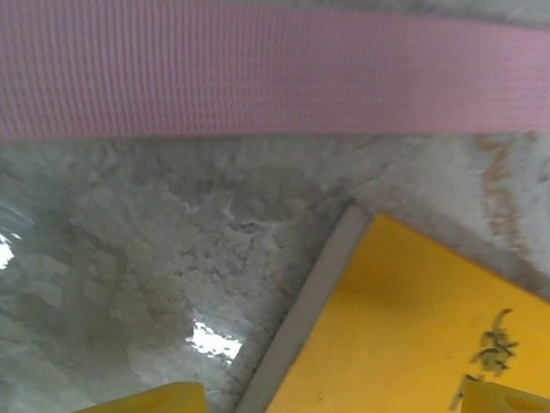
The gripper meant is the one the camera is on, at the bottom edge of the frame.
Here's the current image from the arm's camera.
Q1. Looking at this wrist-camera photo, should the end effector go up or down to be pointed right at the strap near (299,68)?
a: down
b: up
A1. b

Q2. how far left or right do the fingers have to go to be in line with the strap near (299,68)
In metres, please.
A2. left by 0.008 metres

